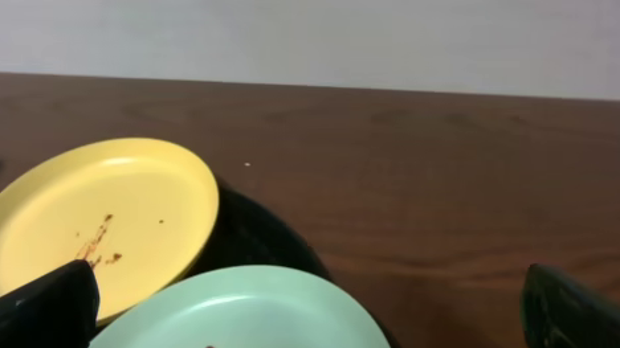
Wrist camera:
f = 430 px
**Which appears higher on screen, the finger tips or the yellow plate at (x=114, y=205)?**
The yellow plate at (x=114, y=205).

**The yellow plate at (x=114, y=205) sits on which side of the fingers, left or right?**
Left.

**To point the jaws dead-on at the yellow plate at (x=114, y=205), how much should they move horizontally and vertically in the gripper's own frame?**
16 cm to the left, 13 cm down.

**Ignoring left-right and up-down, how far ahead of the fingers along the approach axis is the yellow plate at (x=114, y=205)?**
About 24 cm.

